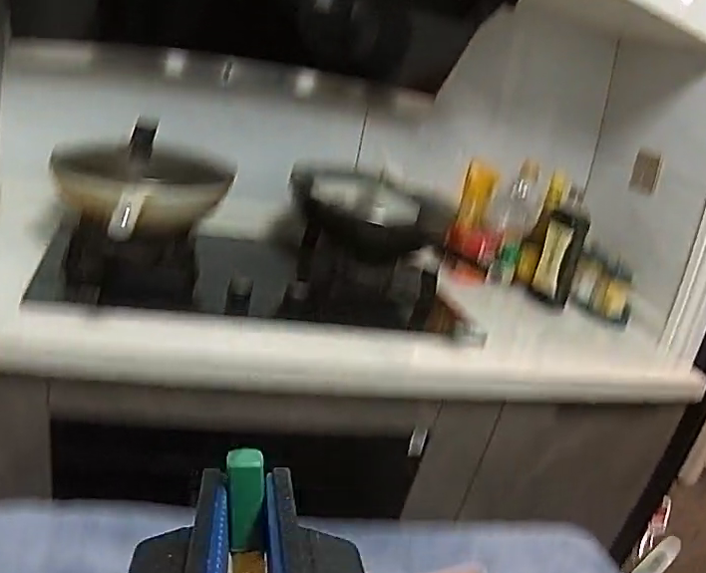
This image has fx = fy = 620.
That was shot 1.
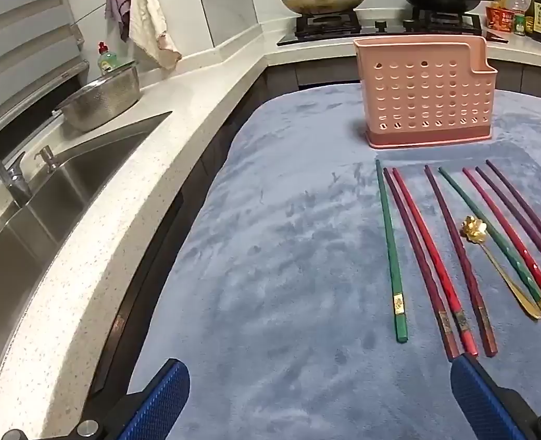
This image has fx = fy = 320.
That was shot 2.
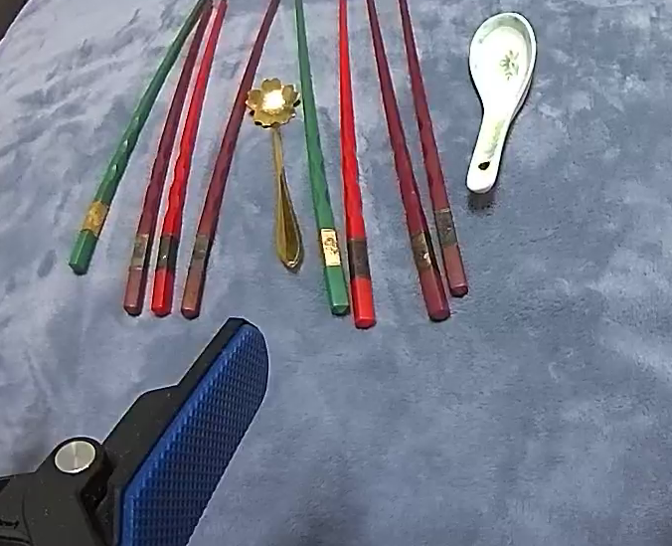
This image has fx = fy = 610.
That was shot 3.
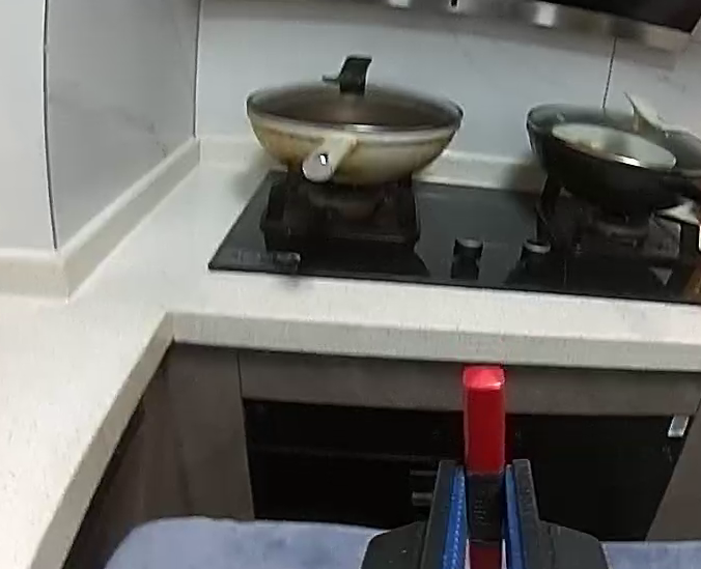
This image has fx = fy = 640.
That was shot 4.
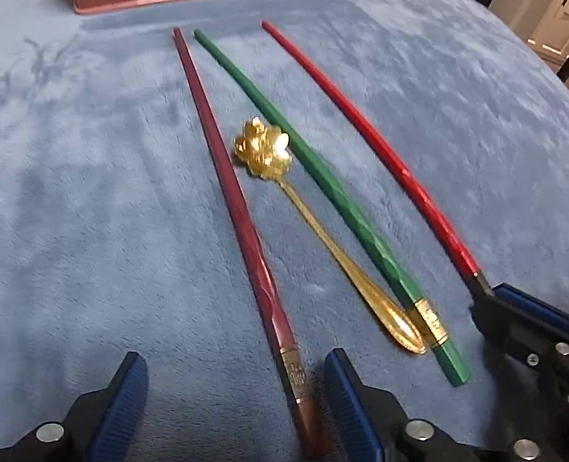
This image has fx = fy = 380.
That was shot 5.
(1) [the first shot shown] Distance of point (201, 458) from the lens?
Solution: 86.6 centimetres
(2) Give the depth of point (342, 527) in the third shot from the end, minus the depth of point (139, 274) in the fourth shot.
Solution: -57.5 centimetres
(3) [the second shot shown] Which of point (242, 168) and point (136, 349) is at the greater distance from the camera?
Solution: point (242, 168)
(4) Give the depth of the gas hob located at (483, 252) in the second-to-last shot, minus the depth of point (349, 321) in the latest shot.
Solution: 74.9 centimetres
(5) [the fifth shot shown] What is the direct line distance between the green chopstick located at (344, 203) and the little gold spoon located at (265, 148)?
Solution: 4.2 centimetres
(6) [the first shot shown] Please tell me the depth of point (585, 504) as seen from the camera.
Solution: 118.6 centimetres
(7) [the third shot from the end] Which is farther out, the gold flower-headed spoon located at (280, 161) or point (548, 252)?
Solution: the gold flower-headed spoon located at (280, 161)
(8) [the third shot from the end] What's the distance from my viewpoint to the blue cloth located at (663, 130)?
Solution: 26.1 centimetres
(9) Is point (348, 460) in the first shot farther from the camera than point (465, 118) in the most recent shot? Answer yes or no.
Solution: yes
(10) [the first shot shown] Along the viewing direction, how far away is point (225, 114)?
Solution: 124.6 centimetres
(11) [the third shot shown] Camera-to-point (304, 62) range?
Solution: 33.9 centimetres
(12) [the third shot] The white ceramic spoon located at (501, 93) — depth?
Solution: 29.3 centimetres
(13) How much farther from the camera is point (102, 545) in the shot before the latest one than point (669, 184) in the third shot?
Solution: 25.1 centimetres
